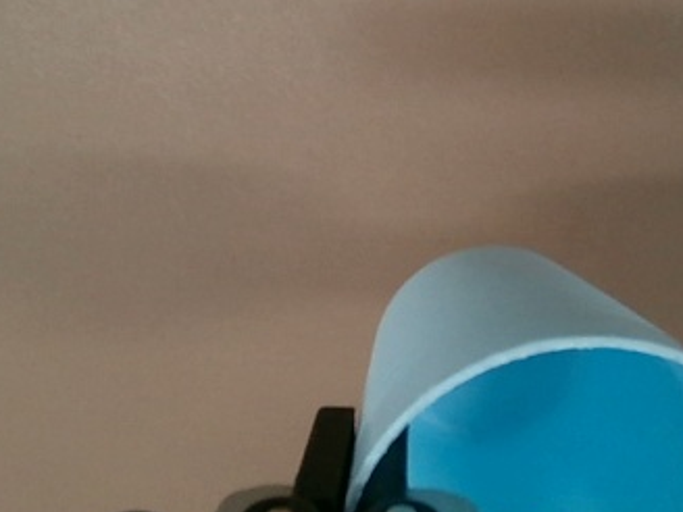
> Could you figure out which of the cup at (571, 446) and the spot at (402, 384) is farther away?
cup at (571, 446)
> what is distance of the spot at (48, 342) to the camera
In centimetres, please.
35.3
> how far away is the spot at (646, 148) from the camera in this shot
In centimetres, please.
30.3
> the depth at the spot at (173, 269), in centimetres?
33.8
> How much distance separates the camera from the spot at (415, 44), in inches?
11.9
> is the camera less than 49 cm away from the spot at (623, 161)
Yep
